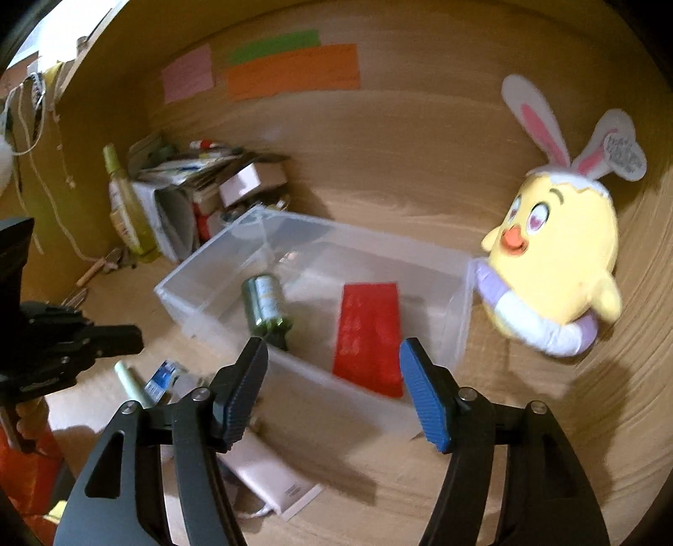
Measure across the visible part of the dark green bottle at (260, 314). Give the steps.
Physical size ≈ 3.8 cm
Endpoints: (246, 317), (286, 309)
Apparent size = √((286 − 246)² + (317 − 309)²) = 41 px
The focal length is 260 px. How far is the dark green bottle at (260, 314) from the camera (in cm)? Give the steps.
Distance from the camera = focal length × physical size ÷ apparent size = 260 × 3.8 ÷ 41 = 24.1 cm
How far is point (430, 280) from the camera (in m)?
0.258
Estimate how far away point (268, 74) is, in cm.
27.2
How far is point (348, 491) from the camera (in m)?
0.145
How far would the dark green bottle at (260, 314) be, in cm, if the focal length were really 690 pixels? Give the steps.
Distance from the camera = focal length × physical size ÷ apparent size = 690 × 3.8 ÷ 41 = 64.0 cm
